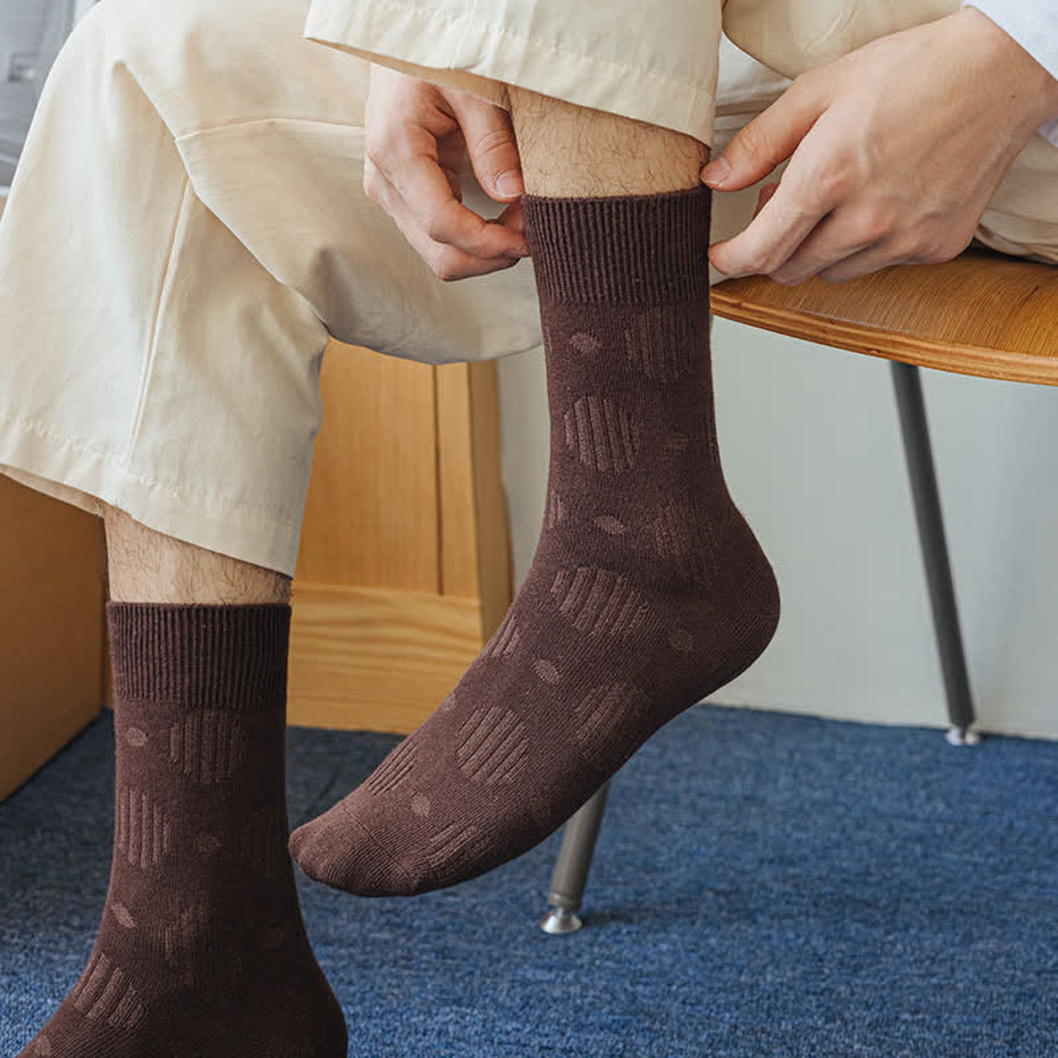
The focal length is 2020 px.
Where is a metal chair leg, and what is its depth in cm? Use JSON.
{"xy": [935, 550], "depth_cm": 165.1}
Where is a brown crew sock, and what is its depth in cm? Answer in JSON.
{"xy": [593, 569], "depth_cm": 94.2}
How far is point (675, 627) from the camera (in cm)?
95.3
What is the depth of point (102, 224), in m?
1.00
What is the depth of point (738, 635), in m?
0.98
